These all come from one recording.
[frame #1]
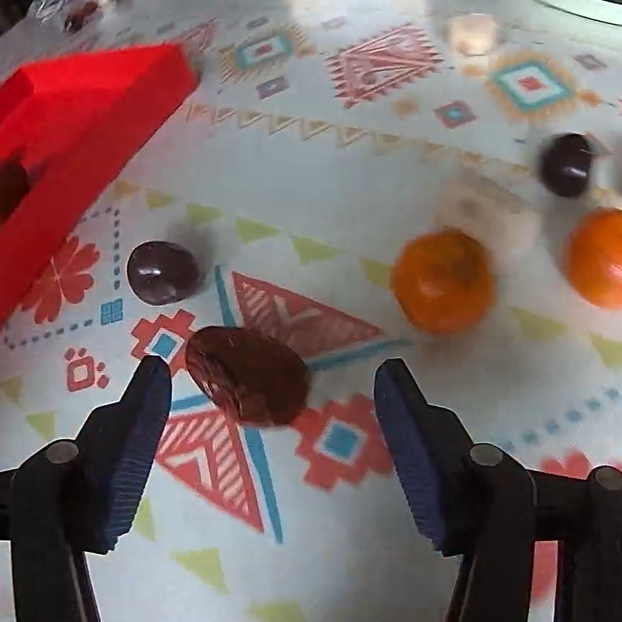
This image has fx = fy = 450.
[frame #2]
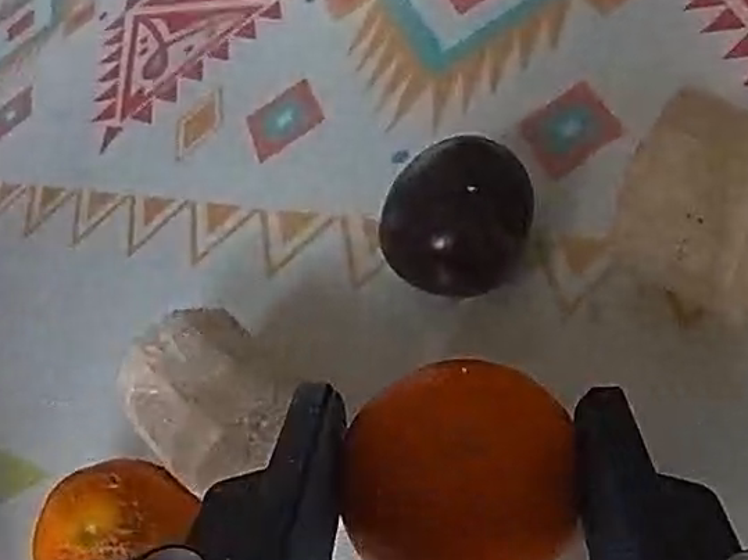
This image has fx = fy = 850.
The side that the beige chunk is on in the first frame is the right.
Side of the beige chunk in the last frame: right.
